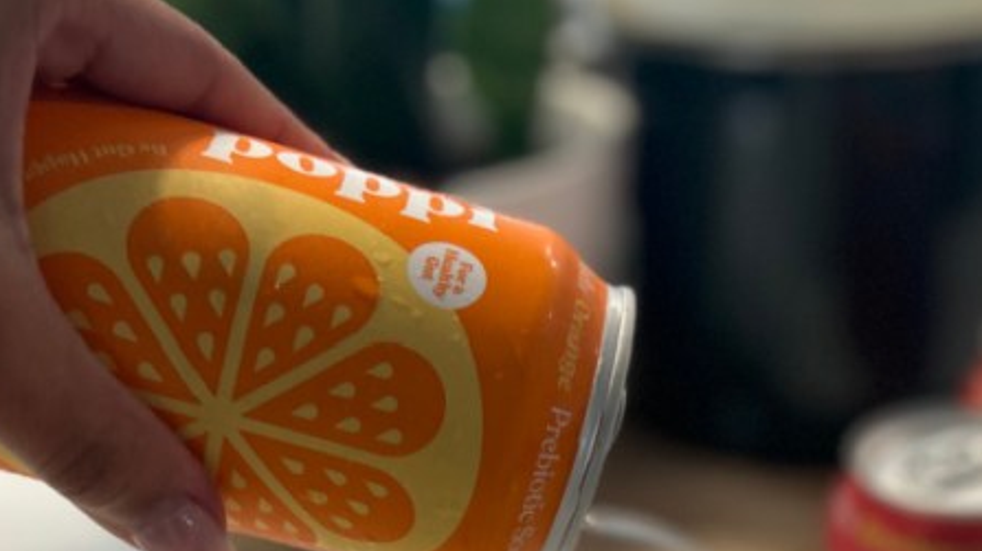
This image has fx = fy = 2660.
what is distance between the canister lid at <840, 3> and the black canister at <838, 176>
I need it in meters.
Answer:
0.07 meters
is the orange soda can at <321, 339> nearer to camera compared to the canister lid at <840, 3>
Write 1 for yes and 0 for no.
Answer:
1
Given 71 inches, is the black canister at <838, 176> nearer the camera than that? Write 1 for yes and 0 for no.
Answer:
1
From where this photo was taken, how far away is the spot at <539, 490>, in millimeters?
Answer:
481 millimeters
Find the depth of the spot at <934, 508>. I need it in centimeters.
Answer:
59 centimeters
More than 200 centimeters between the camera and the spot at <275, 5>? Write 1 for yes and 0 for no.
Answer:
0
